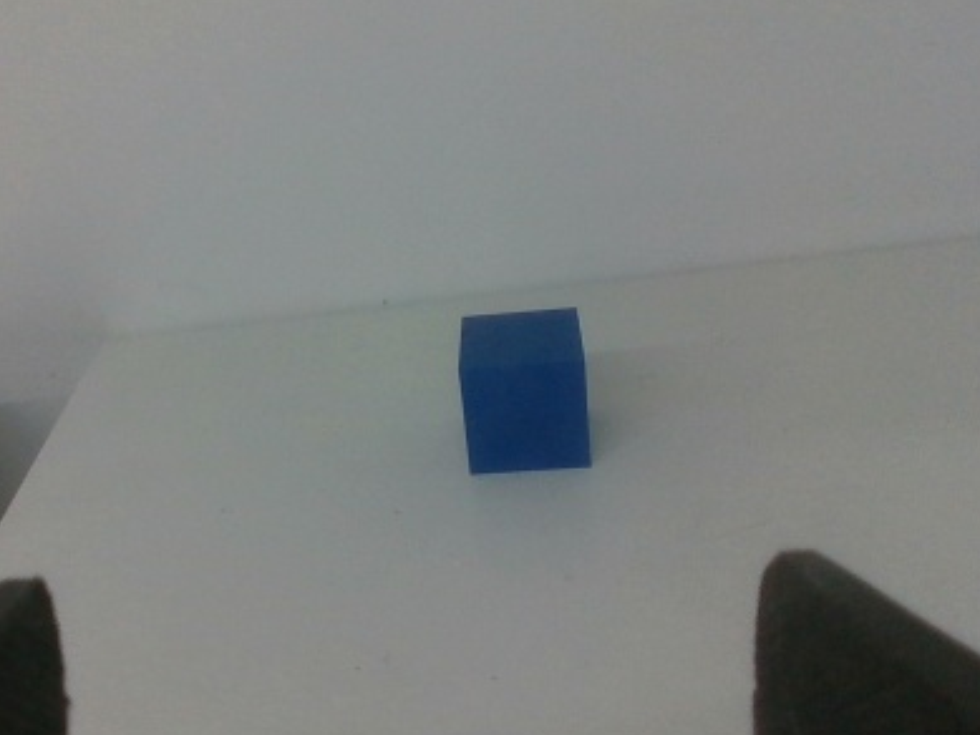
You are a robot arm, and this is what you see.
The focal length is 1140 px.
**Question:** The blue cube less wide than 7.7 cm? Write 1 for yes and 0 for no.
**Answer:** 1

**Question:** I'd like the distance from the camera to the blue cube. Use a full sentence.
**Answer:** The camera's distance to the blue cube comes out to 46 cm.

